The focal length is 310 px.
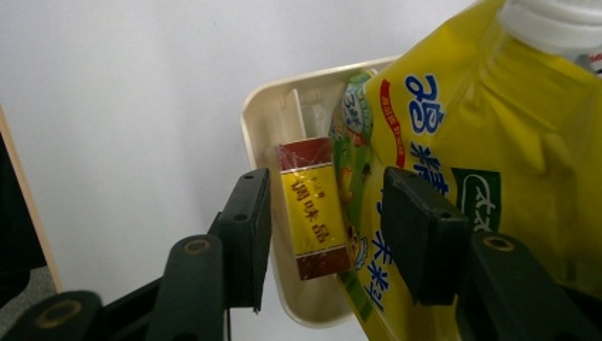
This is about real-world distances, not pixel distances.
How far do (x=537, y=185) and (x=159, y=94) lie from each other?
0.236m

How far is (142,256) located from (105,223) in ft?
0.120

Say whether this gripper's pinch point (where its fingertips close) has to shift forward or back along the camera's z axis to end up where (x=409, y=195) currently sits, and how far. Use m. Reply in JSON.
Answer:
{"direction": "back", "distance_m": 0.031}

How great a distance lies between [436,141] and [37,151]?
26.1cm

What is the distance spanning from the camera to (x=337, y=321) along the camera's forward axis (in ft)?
0.566

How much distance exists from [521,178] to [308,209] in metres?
0.078

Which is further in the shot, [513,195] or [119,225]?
[119,225]

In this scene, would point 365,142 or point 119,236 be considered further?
point 119,236

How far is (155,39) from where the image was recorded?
0.753ft

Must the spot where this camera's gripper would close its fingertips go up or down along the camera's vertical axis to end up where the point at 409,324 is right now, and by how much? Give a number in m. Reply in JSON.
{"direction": "down", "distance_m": 0.045}

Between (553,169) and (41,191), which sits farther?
(41,191)

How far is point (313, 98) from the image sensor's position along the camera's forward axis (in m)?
0.244

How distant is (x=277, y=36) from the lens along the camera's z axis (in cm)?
24.8

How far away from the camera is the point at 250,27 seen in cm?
24.3

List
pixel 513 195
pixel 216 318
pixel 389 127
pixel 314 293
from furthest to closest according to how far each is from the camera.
pixel 314 293
pixel 389 127
pixel 513 195
pixel 216 318

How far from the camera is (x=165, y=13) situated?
230 millimetres

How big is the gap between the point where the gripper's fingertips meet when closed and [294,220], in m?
0.030

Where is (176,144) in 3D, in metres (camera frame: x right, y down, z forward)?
(-0.095, -0.021, 0.237)

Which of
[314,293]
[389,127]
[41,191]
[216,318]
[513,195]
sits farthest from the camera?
[41,191]

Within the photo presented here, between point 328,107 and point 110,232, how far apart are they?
0.194 meters

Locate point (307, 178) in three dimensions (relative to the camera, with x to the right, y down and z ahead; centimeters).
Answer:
(0.3, 0.3, 13.5)

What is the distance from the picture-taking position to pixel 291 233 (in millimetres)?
136

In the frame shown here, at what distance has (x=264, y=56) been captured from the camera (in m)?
0.247

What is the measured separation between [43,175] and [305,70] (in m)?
0.211

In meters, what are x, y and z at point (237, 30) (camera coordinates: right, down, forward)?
(-0.049, -0.110, 0.241)

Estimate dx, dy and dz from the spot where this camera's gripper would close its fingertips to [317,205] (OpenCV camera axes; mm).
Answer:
(-1, 9, 24)

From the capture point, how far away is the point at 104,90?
0.737 feet
